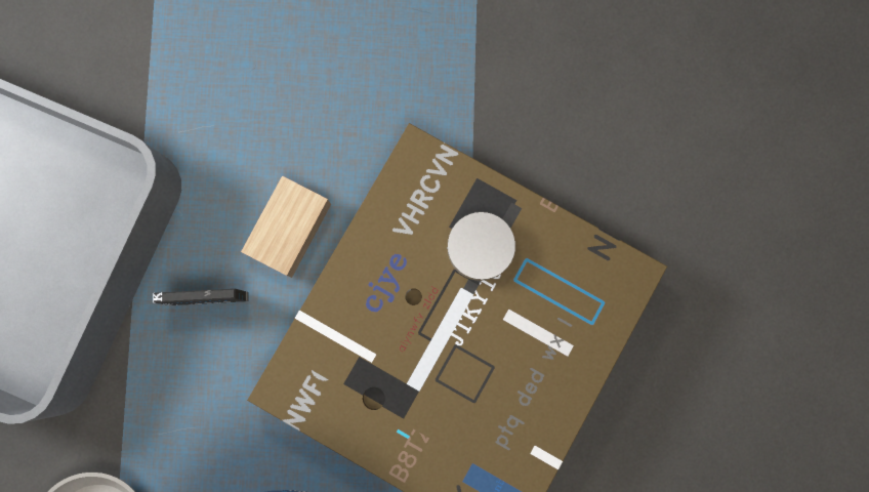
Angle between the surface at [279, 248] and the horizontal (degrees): 0 degrees
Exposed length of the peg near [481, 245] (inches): 0.5 inches
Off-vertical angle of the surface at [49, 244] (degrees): 90 degrees
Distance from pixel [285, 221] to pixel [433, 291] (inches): 4.3 inches
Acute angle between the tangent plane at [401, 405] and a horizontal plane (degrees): 0 degrees
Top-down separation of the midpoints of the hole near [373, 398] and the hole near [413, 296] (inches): 2.6 inches
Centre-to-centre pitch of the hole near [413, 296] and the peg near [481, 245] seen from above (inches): 2.0 inches
